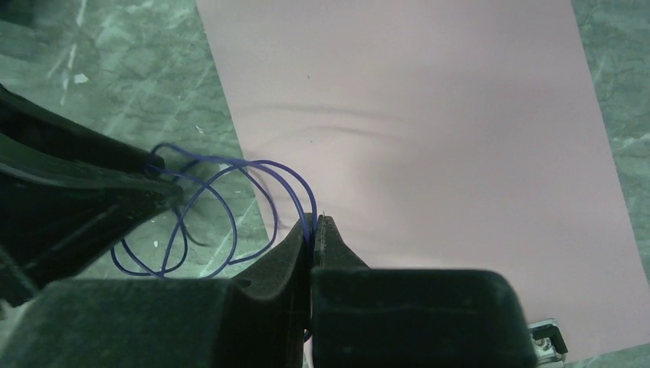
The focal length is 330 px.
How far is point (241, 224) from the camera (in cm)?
21.5
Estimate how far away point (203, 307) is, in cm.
3.2
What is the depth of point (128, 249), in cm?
21.9
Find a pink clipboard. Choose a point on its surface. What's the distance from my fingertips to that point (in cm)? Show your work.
Where the fingertips would meet: pixel (318, 224), depth ~ 14.9 cm
Pink clipboard: pixel (421, 101), depth ~ 20.5 cm
Ahead = object depth - fingertip depth = 20.5 - 14.9 = 5.6 cm
Right of the fingertips ~ 6.1 cm
Down from the fingertips ~ -6.9 cm
Straight-line distance = sqrt(ahead**2 + right**2 + down**2) = sqrt(5.6**2 + 6.1**2 + (-6.9)**2) = 10.8 cm
